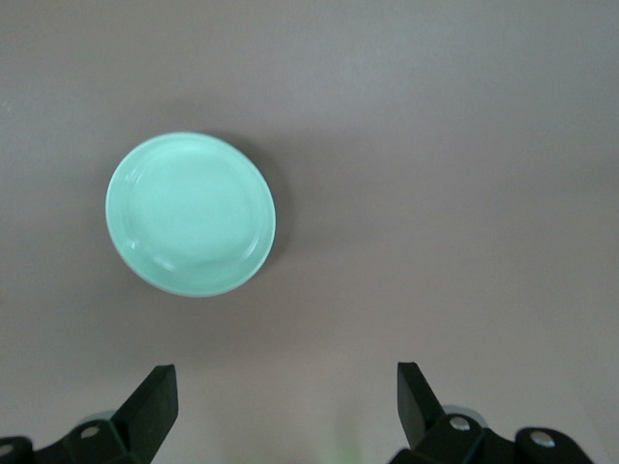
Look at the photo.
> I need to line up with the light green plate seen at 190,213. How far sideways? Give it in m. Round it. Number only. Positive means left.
0.13
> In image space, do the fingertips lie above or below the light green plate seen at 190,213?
below
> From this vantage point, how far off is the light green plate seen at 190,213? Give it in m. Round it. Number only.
0.46
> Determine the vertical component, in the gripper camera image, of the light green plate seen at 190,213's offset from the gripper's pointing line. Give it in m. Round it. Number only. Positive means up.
0.05
